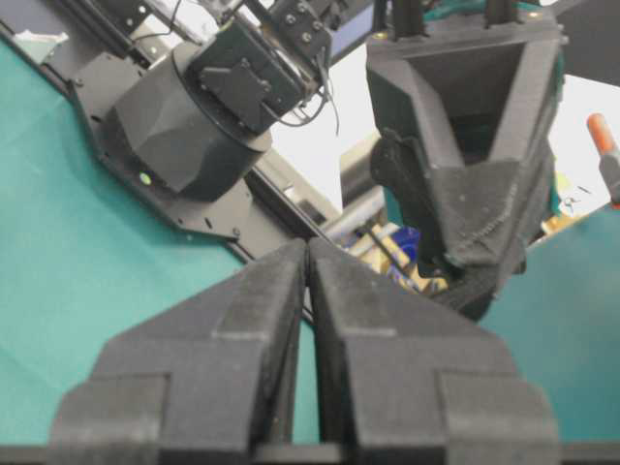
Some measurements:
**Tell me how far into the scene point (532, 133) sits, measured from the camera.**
0.141 m

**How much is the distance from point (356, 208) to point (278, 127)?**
2.032 m

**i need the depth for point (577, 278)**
0.682 m

